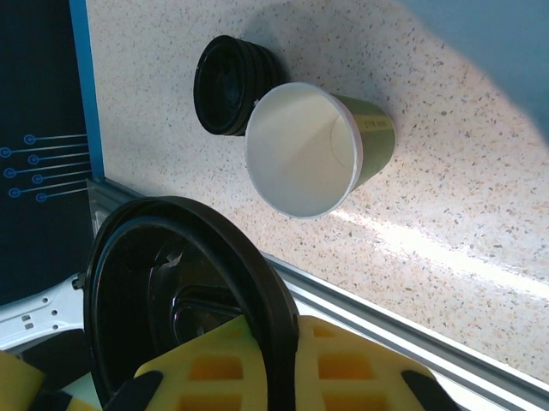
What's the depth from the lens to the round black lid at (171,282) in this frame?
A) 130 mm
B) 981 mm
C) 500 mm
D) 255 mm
A
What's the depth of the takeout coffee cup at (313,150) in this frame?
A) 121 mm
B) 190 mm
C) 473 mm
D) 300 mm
D
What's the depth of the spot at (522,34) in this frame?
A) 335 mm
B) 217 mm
B
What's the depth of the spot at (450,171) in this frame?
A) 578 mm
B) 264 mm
B
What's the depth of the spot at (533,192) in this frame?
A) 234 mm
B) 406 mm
A
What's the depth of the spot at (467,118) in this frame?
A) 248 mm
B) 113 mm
A
